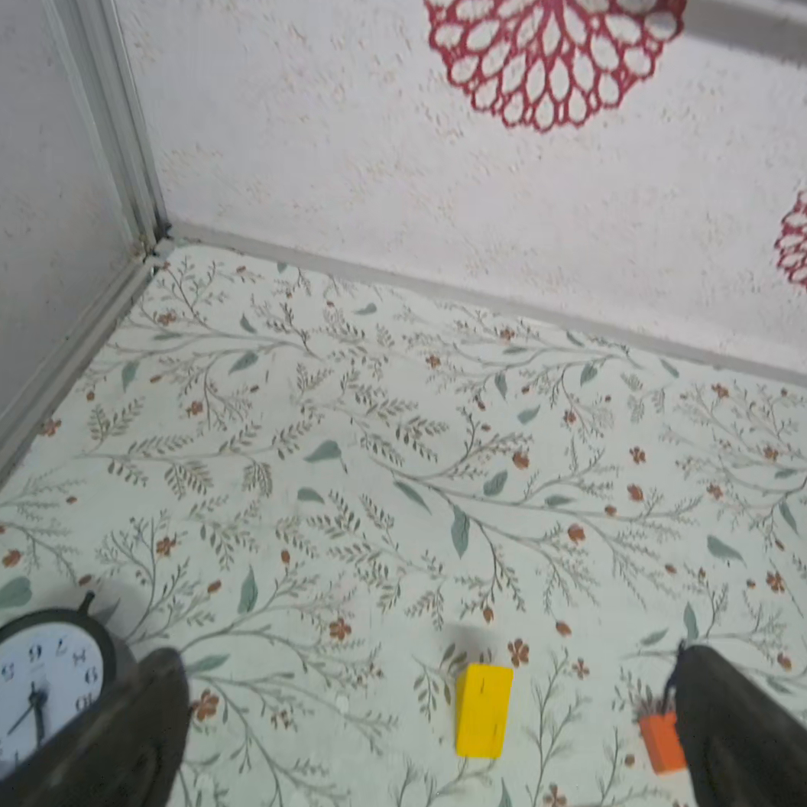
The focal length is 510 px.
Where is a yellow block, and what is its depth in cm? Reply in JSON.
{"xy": [482, 707], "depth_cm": 32.4}
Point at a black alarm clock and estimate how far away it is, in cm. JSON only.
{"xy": [39, 672], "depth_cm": 29.6}
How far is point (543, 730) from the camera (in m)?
0.343
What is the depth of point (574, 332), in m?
0.579
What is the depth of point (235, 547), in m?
0.382
